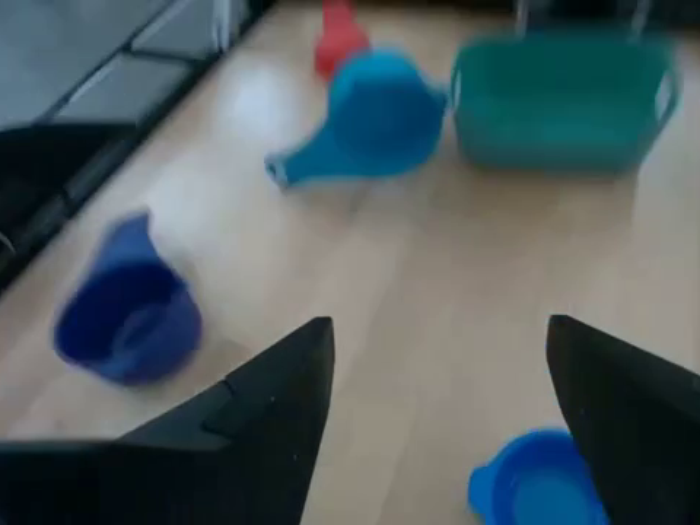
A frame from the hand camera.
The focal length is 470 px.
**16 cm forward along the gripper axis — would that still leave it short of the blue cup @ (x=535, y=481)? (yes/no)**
no

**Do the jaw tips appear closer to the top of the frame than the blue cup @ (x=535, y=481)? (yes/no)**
Yes.

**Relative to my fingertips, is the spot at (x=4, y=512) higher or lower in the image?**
The spot at (x=4, y=512) is lower in the image.

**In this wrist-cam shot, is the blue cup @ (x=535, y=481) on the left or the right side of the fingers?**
From what I can see, right.

